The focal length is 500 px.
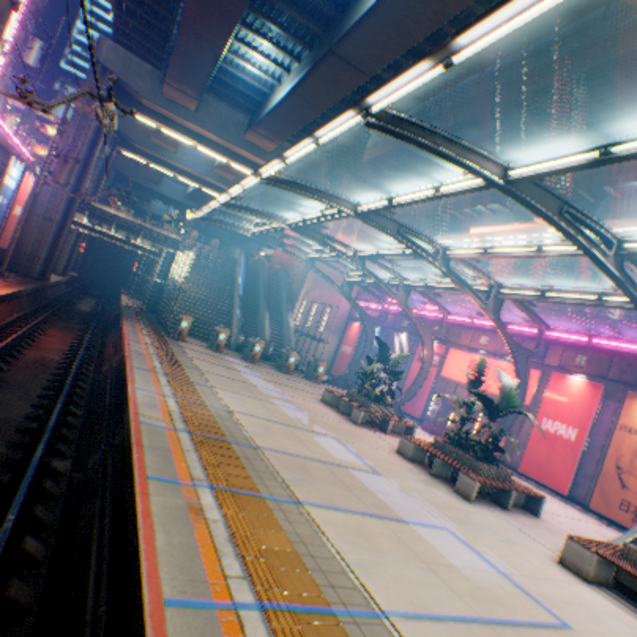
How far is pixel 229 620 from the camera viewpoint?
4.59 meters

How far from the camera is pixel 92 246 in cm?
6892

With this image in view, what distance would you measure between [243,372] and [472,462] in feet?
39.7

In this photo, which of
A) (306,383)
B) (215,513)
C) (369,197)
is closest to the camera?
(215,513)

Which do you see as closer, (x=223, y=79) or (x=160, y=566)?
(x=160, y=566)

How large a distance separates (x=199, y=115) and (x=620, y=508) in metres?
33.5

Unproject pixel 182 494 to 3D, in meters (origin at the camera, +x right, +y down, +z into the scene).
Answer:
(-1.84, 2.44, 7.18)

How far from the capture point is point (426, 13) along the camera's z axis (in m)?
16.8

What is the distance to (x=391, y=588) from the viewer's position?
19.9ft

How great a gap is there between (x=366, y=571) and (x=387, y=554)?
0.89 meters

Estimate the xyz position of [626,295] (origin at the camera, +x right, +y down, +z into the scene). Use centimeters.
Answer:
(749, -56, 1139)

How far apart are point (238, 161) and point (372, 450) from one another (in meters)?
28.9

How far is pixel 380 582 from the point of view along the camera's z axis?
615 cm

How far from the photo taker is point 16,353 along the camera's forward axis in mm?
17447

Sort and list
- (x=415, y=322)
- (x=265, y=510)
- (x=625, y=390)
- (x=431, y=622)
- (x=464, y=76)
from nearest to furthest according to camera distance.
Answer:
(x=431, y=622) → (x=265, y=510) → (x=625, y=390) → (x=464, y=76) → (x=415, y=322)

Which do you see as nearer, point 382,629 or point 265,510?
point 382,629

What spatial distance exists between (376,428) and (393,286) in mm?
9209

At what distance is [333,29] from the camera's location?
22.0m

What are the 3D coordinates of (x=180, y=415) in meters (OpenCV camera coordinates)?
(-2.96, 2.17, 11.56)

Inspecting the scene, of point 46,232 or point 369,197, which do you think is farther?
point 369,197

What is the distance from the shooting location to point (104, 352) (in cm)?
2507

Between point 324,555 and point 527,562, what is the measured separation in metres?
4.70

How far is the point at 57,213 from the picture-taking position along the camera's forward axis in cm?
3397
